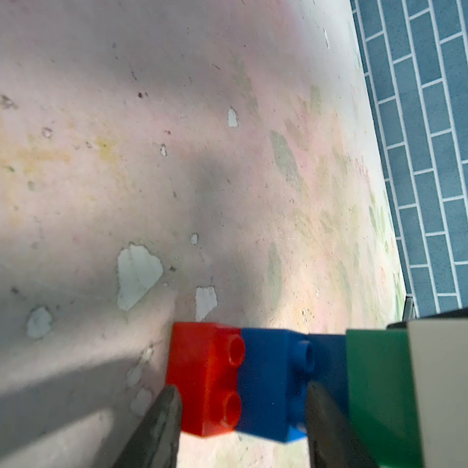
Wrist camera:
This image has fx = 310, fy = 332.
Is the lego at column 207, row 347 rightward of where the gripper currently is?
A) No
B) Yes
A) No

